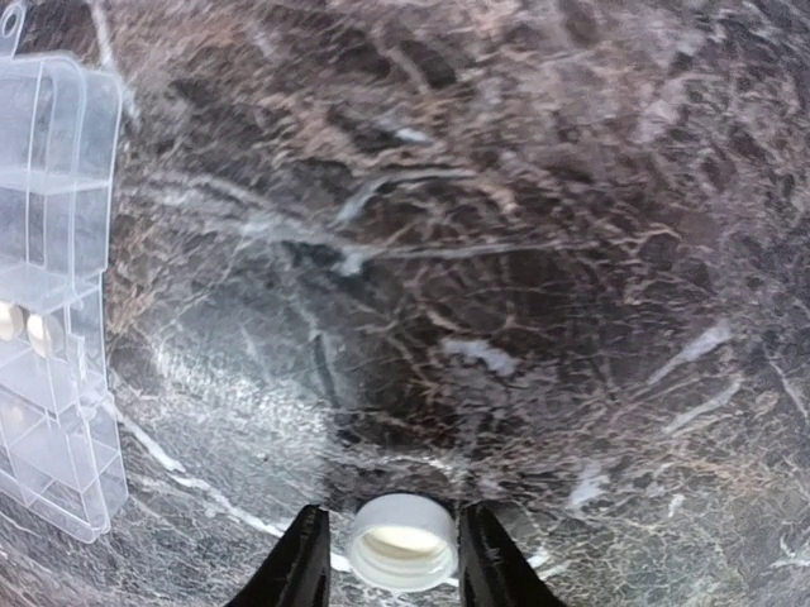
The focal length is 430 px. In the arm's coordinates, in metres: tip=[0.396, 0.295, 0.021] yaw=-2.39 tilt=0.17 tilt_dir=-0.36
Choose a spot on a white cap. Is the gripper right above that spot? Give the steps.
White cap: at (403, 550)
Where the gripper would land: (394, 524)
Error right in the image: about 0.003 m
Error up in the image: about -0.012 m
Image right, in the arm's axes = (cos(yaw), sin(yaw)) = (cos(-2.39), sin(-2.39)) = (-0.731, -0.683)
Image up, in the arm's axes = (-sin(yaw), cos(yaw)) = (0.683, -0.731)
Move = error right * image right + error up * image up = 0.003 * (-0.731, -0.683) + (-0.012) * (0.683, -0.731) = (-0.010, 0.007) m
Goal = tip + move = (0.396, 0.295) + (-0.010, 0.007) = (0.386, 0.302) m
Length of the move = sqrt((-0.010)^2 + 0.007^2) = 0.012 m
Lined up (within 0.02 m)? 0.012 < 0.02, so yes
